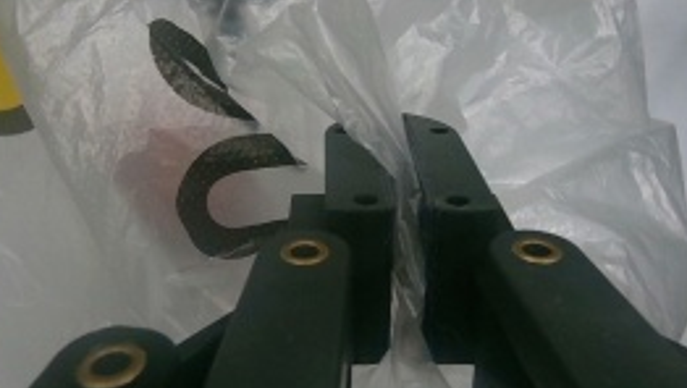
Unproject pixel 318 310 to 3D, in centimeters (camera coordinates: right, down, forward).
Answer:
(-0.3, 1.4, 6.8)

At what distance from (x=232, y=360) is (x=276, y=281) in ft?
0.047

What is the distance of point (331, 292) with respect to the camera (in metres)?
0.071

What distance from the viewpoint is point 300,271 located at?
7.4cm

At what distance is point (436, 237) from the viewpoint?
8.2cm

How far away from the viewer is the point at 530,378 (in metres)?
0.062

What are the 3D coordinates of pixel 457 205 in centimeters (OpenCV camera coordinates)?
(1.7, 0.2, 8.5)

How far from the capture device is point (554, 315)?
0.063 metres

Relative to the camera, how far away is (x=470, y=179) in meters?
0.089

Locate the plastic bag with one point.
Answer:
(187,35)

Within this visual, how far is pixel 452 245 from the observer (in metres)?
0.082

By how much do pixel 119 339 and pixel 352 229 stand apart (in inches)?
1.44

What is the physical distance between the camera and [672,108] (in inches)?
14.11
